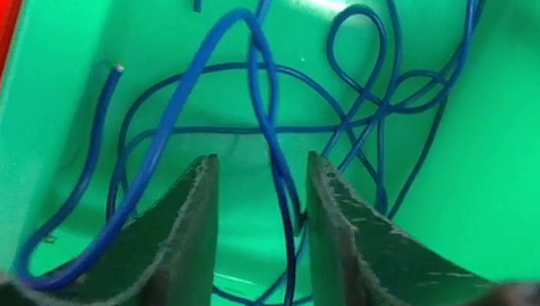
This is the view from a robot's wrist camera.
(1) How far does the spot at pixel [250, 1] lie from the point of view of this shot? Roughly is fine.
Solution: Roughly 15 cm from the viewpoint.
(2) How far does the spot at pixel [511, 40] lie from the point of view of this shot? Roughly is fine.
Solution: Roughly 15 cm from the viewpoint.
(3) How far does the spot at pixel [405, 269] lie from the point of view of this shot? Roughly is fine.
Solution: Roughly 8 cm from the viewpoint.
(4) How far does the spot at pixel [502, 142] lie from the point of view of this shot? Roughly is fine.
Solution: Roughly 14 cm from the viewpoint.
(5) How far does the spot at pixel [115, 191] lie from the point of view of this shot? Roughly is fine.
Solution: Roughly 17 cm from the viewpoint.
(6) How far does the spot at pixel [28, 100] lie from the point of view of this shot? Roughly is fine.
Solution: Roughly 8 cm from the viewpoint.
